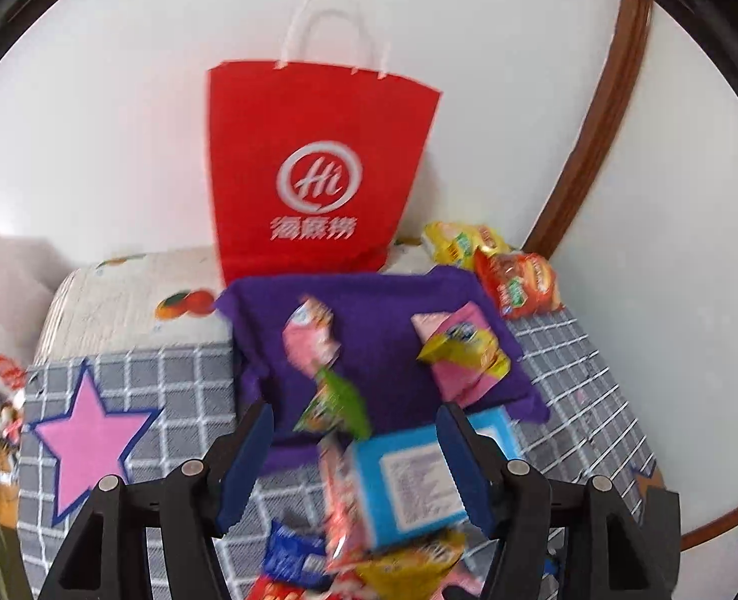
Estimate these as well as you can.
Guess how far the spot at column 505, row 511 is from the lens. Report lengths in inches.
I'd say 2.3in.
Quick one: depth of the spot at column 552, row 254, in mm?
Approximately 680mm.
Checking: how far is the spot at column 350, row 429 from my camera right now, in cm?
Its depth is about 21.5cm.
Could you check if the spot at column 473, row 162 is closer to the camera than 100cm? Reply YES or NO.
YES
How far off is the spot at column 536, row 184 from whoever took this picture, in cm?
Depth: 57.6cm.
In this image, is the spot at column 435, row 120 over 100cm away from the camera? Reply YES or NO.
NO
